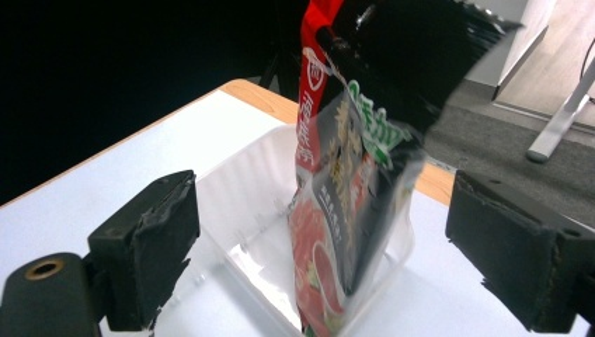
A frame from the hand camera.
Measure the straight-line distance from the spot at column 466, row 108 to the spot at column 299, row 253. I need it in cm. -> 147.9 centimeters
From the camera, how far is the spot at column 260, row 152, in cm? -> 27.2 centimeters
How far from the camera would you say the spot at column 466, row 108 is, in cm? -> 142.2 centimeters
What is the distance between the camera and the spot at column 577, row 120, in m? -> 1.289 meters
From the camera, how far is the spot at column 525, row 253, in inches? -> 2.6 inches
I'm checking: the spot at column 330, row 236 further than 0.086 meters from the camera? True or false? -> True
